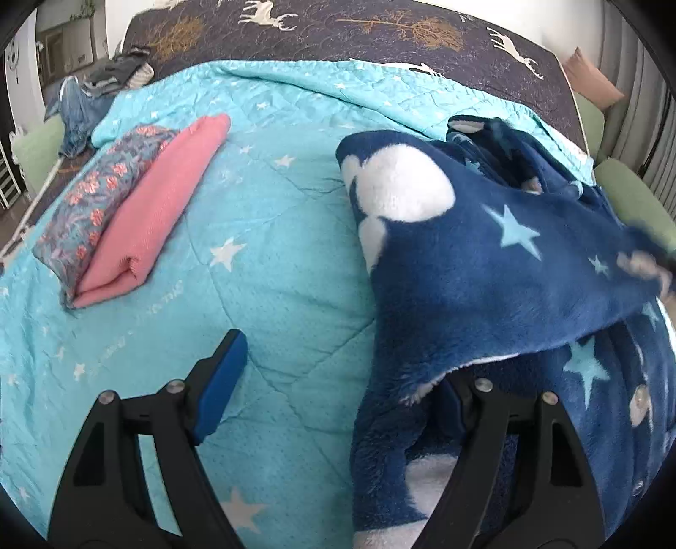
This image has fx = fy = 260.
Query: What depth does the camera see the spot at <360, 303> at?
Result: Depth: 12.5 cm.
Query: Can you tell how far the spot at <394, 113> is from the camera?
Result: The depth is 45.4 cm.
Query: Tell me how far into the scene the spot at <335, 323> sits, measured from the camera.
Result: Maybe 11.8 cm.
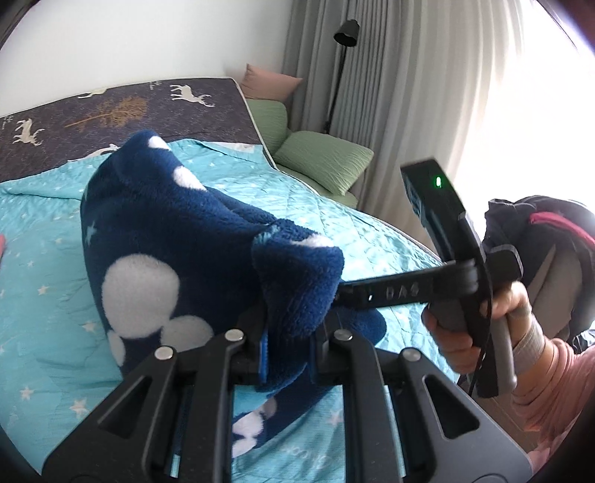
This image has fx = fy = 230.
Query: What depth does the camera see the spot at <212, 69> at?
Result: Depth: 110.4 cm.
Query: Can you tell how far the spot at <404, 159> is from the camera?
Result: The depth is 106.5 cm.
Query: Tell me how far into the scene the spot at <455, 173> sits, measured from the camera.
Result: Maybe 89.8 cm.
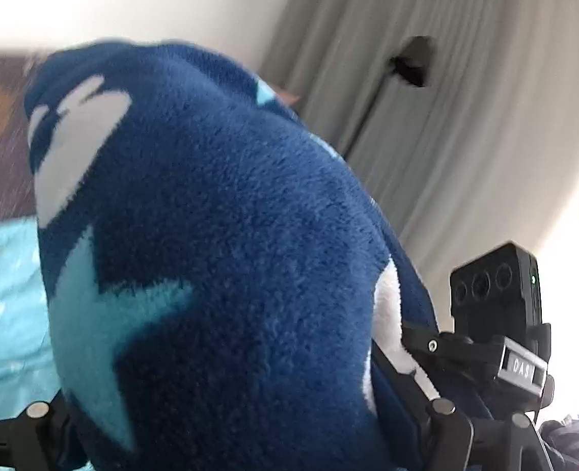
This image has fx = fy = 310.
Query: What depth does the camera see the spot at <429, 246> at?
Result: Depth: 110.7 cm.
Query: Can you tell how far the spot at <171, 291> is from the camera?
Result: The depth is 6.2 cm.
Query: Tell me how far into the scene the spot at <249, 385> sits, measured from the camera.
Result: Maybe 5.9 cm.
